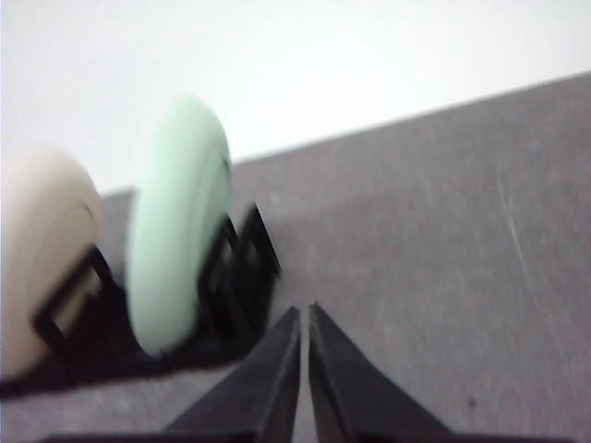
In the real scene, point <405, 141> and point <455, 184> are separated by 0.16 metres, point to point.
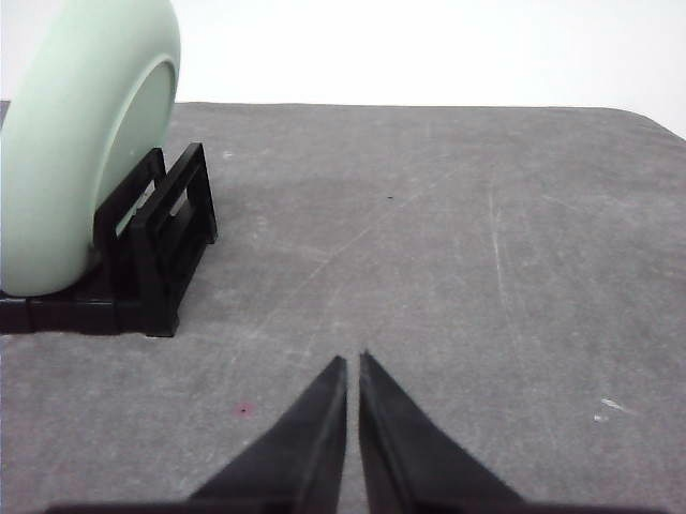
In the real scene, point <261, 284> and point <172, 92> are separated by 0.14 metres, point to point.
